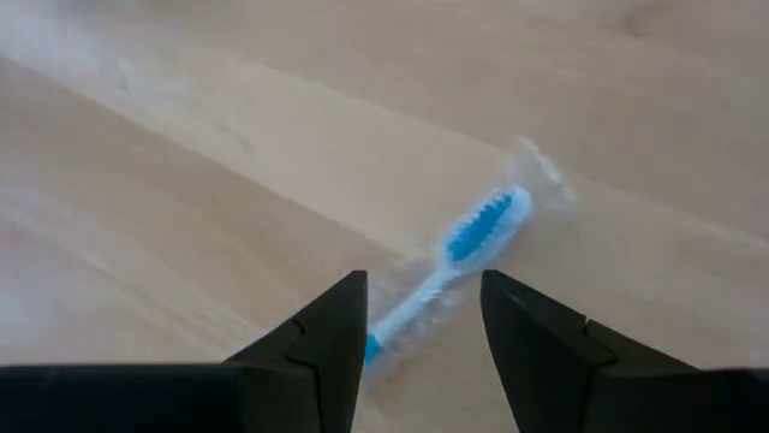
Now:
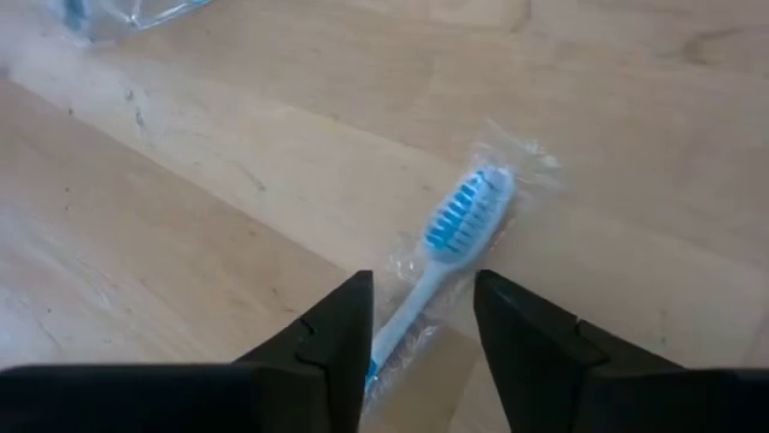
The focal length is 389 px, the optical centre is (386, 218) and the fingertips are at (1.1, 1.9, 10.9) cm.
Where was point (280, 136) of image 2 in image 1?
[272, 104]
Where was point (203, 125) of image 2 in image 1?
[191, 90]
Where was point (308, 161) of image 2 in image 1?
[303, 130]
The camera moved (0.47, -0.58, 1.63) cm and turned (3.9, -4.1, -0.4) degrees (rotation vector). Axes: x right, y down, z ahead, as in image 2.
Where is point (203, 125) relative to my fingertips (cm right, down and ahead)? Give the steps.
Match in image 1: (191, 90)
Lens distortion: small
Corrected for the turn = (191, 90) rotated by (-3.9, 4.1, 0.4) degrees = (229, 121)
Shift in x = 229 - 203 = 26 px
Pixels from centre = 229 - 386 = -157 px
Depth = (focal length * move right - pixels from centre * move ahead) / shift = (389 * 0.47 - (-157) * 1.63) / 26 = (182.83 - (-255.91)) / 26 = 438.74 / 26 = 16.9 cm
Right of the camera = (x - centre x) * depth / focal length = (203 - 386) * 16.9 / 389 = -8.0 cm
Down from the camera = (y - centre y) * depth / focal length = (125 - 218) * 16.9 / 389 = -4.0 cm
From the fingertips = (right, down, depth) - fingertips = (-8.0, -4.0, 16.9) - (1.1, 1.9, 10.9) = (-9.1, -5.9, 6.0) cm
Would closing now pinch that exact spot? no
